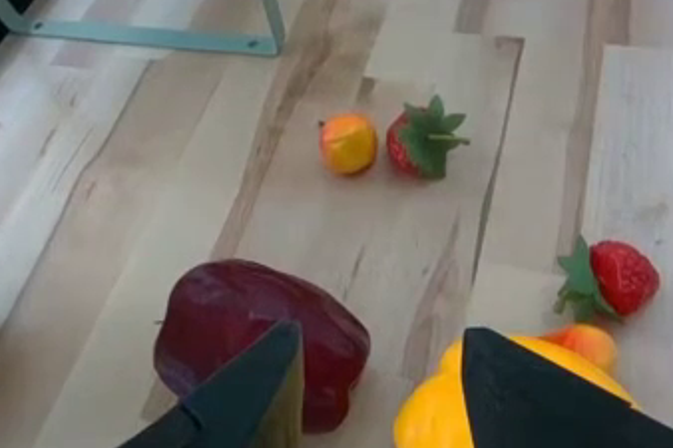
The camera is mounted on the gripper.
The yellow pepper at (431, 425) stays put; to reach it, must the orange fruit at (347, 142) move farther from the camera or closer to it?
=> Closer.
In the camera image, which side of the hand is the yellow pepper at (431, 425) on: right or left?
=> Right.
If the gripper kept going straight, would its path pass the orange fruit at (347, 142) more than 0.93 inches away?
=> No.
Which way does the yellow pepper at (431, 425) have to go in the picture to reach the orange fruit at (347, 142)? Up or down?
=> Up.
